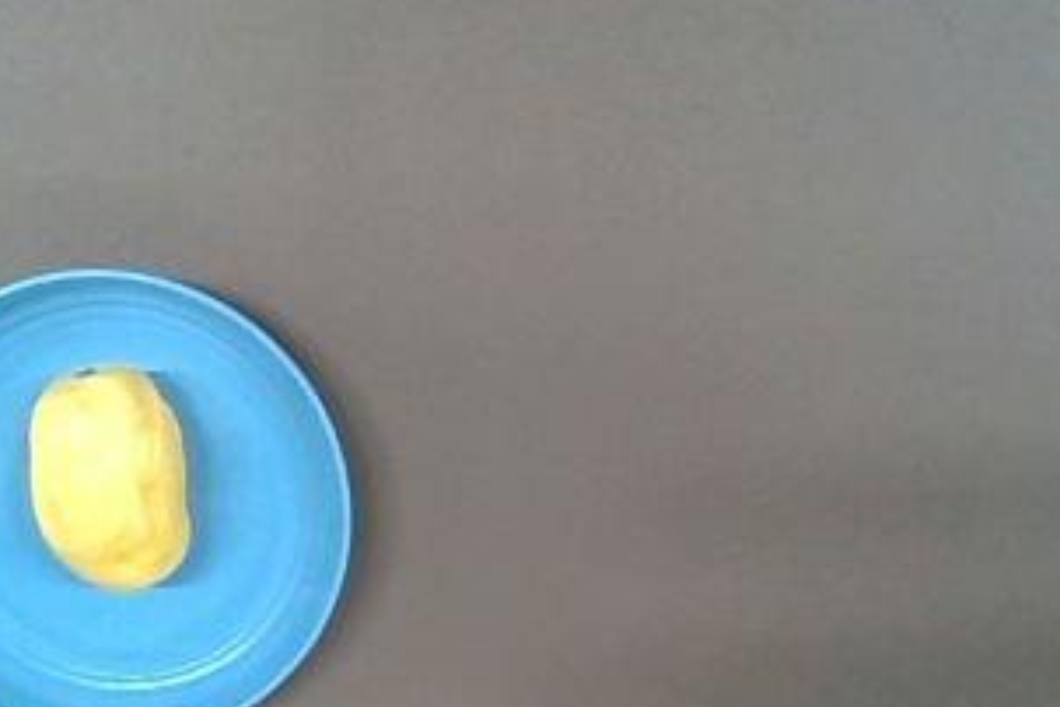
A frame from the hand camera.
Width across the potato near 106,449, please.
About 5.8 centimeters
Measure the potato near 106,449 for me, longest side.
About 8.7 centimeters
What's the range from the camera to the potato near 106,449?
About 51.3 centimeters
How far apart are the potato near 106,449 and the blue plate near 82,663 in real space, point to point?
About 11.3 centimeters
